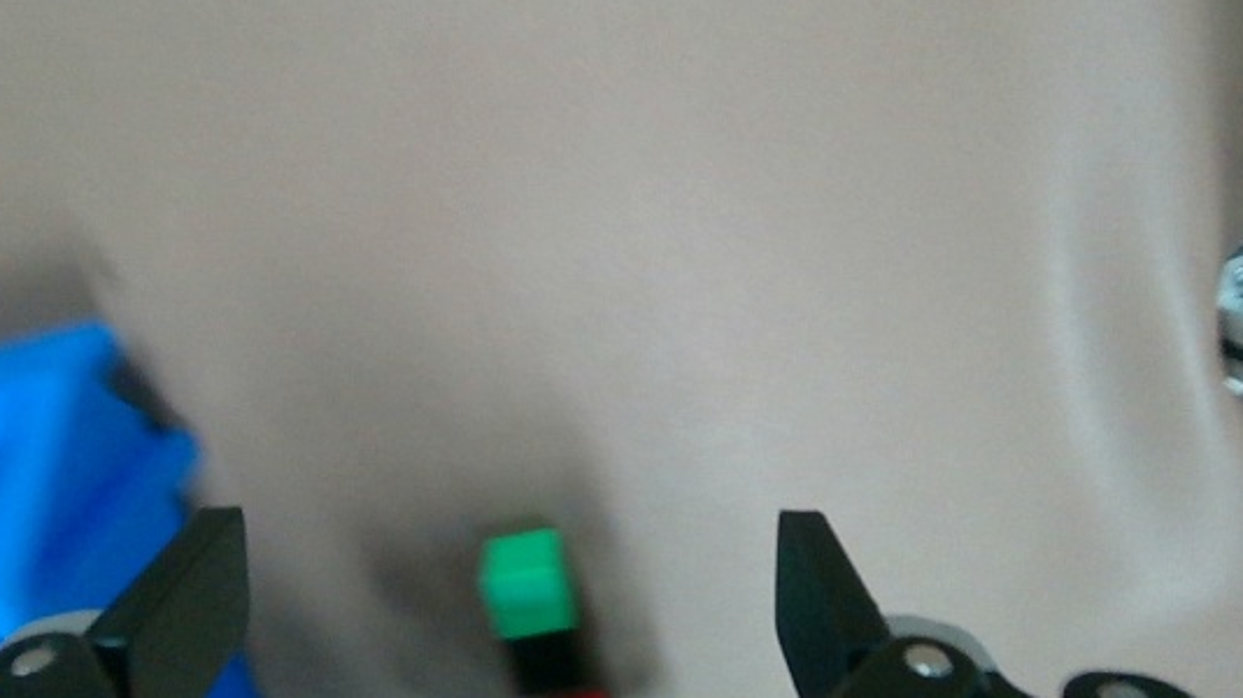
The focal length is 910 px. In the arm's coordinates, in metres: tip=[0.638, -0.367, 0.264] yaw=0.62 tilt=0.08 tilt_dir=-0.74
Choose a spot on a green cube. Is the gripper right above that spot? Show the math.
Green cube: pixel (527, 582)
Where the gripper would land: (537, 269)
Offset right in the image ~ -0.008 m
Offset up in the image ~ -0.140 m
Image right, in the arm's axes = (cos(yaw), sin(yaw)) = (cos(0.62), sin(0.62)) = (0.814, 0.581)
Image up, in the arm's axes = (-sin(yaw), cos(yaw)) = (-0.581, 0.814)
Move = offset right * image right + offset up * image up = -0.008 * (0.814, 0.581) + (-0.140) * (-0.581, 0.814) = (0.075, -0.119) m
Goal = tip + move = (0.638, -0.367) + (0.075, -0.119) = (0.713, -0.486) m
Distance to move = sqrt(0.075**2 + (-0.119)**2) = 0.141 m
Lined up (within 0.02 m)? 0.141 >= 0.02, so no
